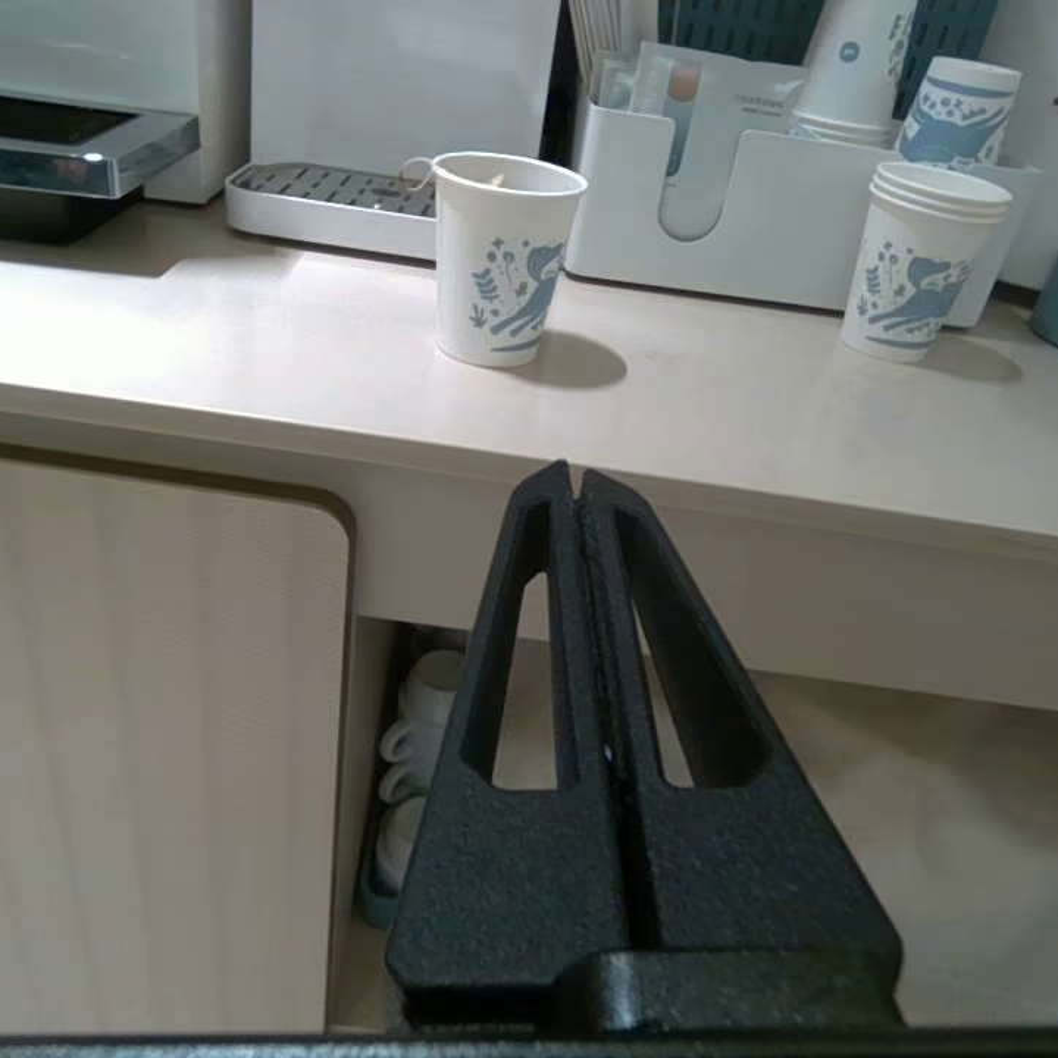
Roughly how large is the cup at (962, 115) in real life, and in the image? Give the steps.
True span ≈ 5.4 cm
Endpoints: (914, 101), (1004, 127)
Span in pixels = √((1004 − 914)² + (127 − 101)²) = 94 px
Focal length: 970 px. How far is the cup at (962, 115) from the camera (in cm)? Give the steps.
Distance = focal length × true span / span in pixels = 970 × 5.4 / 94 = 55.7 cm
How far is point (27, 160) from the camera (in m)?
0.492
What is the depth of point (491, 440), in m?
0.417
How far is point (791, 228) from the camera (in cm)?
59.2
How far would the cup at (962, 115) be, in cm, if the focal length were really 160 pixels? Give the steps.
Distance = focal length × true span / span in pixels = 160 × 5.4 / 94 = 9.2 cm
